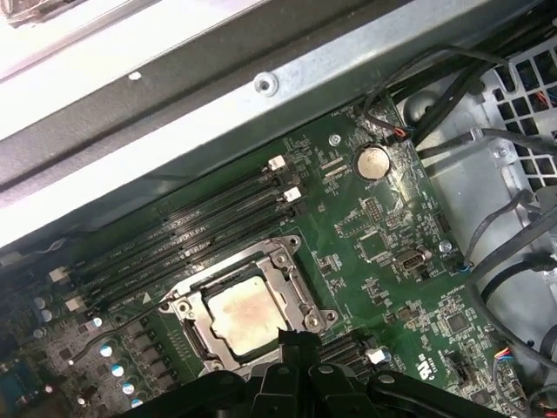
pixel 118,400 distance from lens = 23 centimetres.
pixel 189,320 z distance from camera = 23 centimetres.
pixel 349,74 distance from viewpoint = 7 centimetres.
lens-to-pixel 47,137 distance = 7 centimetres.
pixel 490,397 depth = 24 centimetres.
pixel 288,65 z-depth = 7 centimetres.
